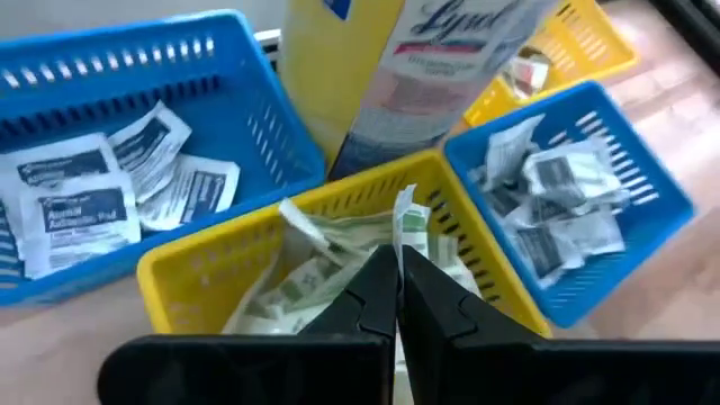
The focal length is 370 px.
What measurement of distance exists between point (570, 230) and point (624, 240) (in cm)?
4.7

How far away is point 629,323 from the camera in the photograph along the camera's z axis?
10.19 inches

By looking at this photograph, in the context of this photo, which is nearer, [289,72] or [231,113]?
[289,72]

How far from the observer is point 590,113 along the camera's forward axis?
0.266 metres

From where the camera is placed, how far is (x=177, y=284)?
156 mm

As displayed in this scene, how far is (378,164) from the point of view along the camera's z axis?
19.3 cm

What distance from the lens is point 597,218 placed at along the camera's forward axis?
0.230 meters

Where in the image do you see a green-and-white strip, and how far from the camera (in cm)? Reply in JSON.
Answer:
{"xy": [407, 219], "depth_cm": 11.9}

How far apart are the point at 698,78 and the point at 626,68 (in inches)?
8.93

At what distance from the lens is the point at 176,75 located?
210mm

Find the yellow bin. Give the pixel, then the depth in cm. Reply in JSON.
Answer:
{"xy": [214, 264], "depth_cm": 16.7}

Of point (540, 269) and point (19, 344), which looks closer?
point (19, 344)

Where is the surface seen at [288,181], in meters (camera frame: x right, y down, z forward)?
(-0.042, -0.013, 0.206)

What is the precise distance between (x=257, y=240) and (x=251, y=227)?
13mm

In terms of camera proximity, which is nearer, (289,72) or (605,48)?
(289,72)

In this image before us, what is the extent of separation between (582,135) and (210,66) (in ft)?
0.872

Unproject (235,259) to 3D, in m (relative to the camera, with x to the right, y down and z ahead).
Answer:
(-0.061, 0.026, 0.174)

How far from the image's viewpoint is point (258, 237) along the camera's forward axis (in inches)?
6.61

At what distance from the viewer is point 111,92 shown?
198 mm
